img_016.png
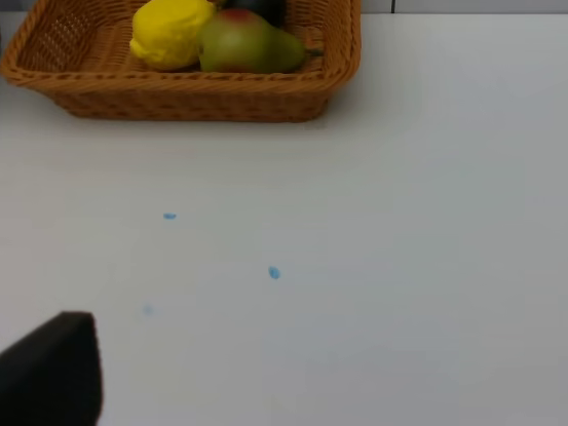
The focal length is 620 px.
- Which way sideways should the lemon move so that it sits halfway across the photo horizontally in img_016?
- Right
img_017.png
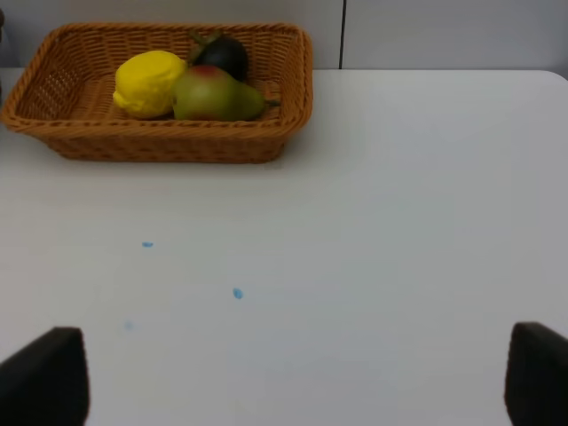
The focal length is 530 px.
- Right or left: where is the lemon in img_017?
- Left
